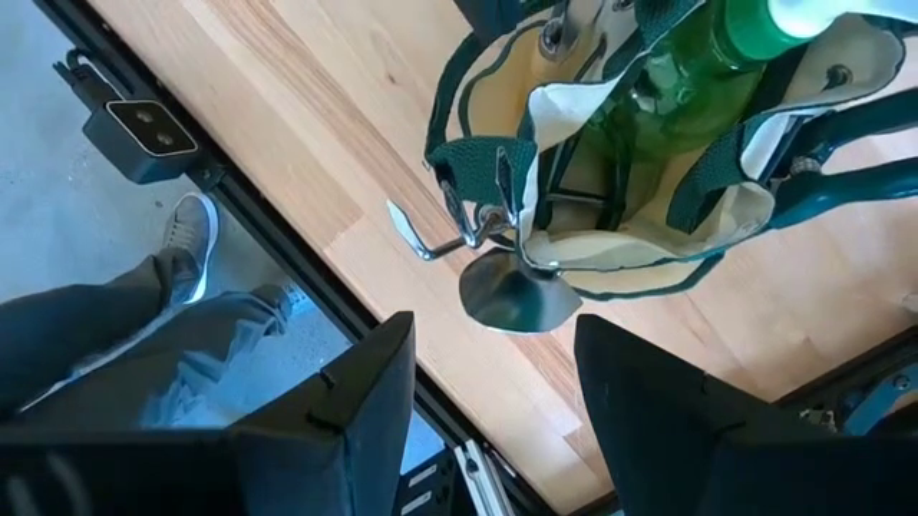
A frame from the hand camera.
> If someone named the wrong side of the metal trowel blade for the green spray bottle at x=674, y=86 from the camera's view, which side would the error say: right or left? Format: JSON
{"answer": "left"}
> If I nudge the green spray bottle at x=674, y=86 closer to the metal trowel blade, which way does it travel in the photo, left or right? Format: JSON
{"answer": "left"}
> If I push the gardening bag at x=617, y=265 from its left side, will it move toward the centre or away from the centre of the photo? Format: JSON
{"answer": "away from the centre"}
